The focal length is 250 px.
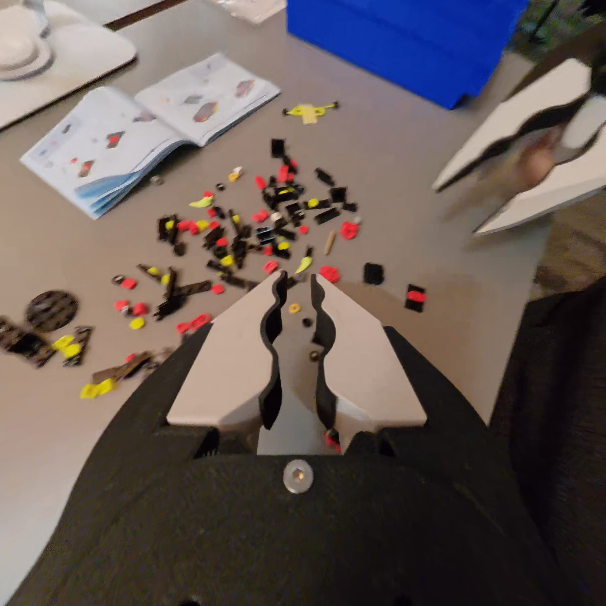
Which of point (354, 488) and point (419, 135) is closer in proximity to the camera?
point (354, 488)

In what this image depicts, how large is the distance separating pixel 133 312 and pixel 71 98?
270 mm

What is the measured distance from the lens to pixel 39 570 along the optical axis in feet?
0.137

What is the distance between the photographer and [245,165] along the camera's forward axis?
270 millimetres

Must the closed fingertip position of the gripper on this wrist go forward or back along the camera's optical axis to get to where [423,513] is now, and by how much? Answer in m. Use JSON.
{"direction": "back", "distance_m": 0.107}

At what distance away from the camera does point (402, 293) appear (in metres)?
0.235

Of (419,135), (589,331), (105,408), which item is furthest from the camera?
(419,135)

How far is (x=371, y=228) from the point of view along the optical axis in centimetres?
25.9

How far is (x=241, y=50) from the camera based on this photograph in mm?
344

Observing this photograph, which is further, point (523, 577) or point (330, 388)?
point (330, 388)

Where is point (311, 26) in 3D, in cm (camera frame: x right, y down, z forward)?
(1.1, -38.0, 35.0)

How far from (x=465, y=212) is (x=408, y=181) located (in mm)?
71

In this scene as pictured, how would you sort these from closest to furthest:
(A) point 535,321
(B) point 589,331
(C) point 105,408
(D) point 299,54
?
(C) point 105,408
(B) point 589,331
(A) point 535,321
(D) point 299,54

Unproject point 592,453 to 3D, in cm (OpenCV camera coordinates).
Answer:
(17.9, 9.3, 15.7)

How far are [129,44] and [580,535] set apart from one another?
2.003 feet

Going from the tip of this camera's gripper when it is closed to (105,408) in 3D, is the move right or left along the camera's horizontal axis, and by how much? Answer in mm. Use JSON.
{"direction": "left", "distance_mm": 135}

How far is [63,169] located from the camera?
0.766 feet

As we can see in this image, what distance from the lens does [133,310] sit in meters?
0.196

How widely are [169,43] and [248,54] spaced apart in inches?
4.03

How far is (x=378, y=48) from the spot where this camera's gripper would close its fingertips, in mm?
377

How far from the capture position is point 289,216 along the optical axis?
0.820ft

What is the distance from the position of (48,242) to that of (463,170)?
0.325m

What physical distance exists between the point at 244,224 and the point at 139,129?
134 millimetres

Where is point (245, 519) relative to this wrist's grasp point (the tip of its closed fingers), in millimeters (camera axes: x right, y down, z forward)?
(-10, 52, -108)

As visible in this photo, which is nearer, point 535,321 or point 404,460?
point 404,460

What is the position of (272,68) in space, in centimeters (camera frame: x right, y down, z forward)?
(-4.1, -31.1, 33.7)

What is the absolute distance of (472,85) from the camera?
31.4 centimetres
